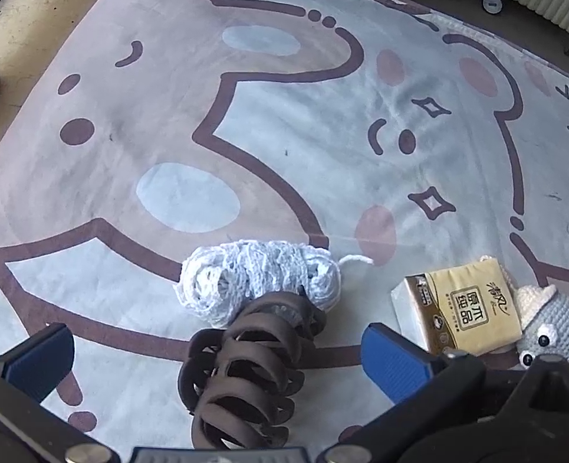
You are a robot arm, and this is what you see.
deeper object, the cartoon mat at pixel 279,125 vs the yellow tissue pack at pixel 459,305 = cartoon mat
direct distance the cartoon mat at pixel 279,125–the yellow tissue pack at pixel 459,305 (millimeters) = 169
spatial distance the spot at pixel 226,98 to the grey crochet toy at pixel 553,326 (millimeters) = 267
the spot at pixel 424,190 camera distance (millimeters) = 303
